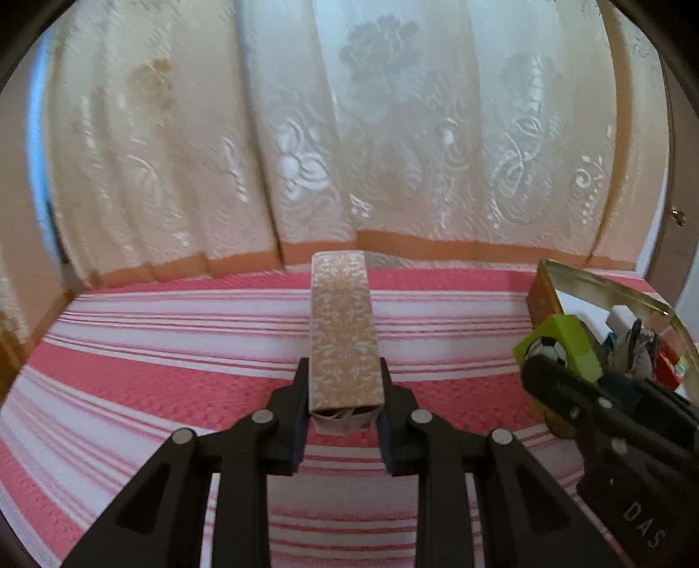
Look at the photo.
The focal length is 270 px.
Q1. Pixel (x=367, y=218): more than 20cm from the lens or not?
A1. Yes.

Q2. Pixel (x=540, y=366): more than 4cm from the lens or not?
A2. Yes.

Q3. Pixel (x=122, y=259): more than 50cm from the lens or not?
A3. No.

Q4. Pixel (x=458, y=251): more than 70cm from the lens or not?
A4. No.

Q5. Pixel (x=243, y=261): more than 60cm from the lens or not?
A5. No.

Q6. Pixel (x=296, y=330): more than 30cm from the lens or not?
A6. No.

